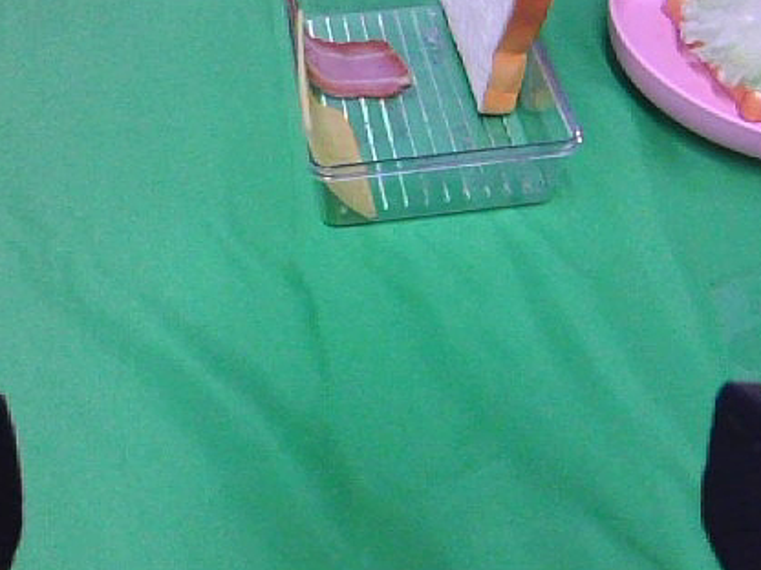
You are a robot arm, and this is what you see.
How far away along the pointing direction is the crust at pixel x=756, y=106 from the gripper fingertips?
About 0.379 meters

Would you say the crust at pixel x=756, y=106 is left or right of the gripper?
Right

